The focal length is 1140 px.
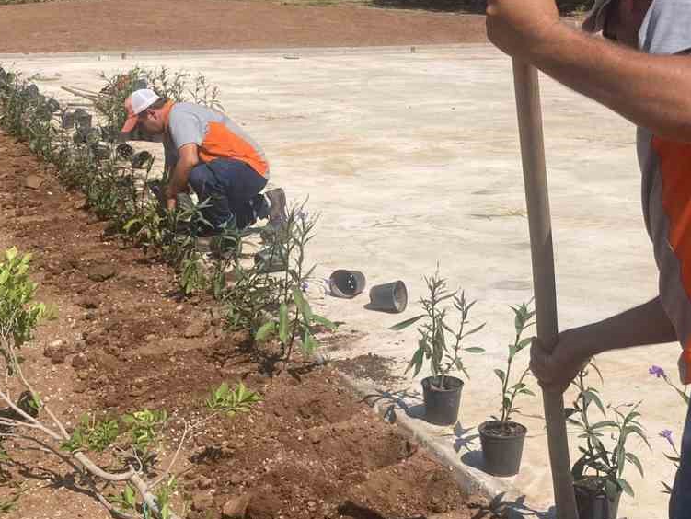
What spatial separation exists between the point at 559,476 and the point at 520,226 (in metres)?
4.80

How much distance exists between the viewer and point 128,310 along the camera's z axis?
18.3 ft

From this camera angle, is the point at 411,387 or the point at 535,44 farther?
the point at 411,387

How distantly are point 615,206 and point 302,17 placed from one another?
18946mm

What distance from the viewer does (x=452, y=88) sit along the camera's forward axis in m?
15.4

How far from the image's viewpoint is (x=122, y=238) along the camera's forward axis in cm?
684

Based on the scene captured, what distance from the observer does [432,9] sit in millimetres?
29191

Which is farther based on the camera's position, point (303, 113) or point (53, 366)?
point (303, 113)

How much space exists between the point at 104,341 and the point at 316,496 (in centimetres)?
186

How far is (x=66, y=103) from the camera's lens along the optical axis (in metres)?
12.9

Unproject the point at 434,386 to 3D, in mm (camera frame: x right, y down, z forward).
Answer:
(329, 465, 4194)

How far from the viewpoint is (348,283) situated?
579cm

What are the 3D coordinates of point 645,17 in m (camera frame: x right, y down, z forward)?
(0.50, -0.41, 1.91)

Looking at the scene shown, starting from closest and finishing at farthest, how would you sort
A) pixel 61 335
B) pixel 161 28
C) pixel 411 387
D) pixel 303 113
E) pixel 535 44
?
1. pixel 535 44
2. pixel 411 387
3. pixel 61 335
4. pixel 303 113
5. pixel 161 28

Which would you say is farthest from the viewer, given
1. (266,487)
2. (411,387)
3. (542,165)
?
(411,387)

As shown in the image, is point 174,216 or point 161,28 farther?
point 161,28

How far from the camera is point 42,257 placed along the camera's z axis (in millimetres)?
6630

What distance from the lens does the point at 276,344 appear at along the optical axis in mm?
4930

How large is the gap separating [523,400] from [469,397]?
0.69ft

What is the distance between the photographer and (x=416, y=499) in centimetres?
366

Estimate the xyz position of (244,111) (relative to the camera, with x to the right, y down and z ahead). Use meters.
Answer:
(-1.13, -1.65, 12.81)

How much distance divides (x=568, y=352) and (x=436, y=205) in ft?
18.7

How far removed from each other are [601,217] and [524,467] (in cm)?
403
